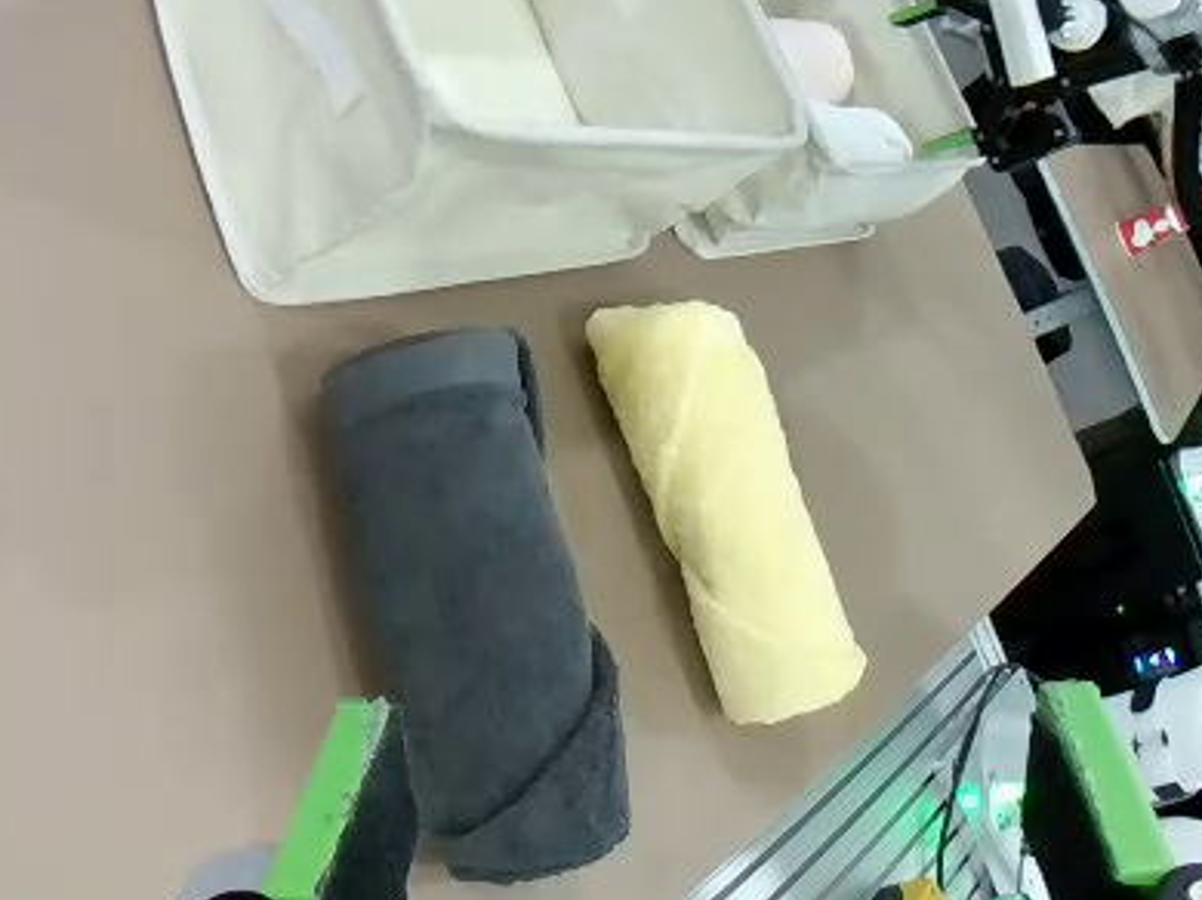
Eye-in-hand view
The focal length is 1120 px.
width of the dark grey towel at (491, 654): 8 cm.
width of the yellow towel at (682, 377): 7 cm.
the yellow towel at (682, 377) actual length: 21 cm.
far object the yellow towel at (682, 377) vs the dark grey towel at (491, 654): The yellow towel.
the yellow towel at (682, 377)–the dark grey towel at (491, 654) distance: 20 cm.
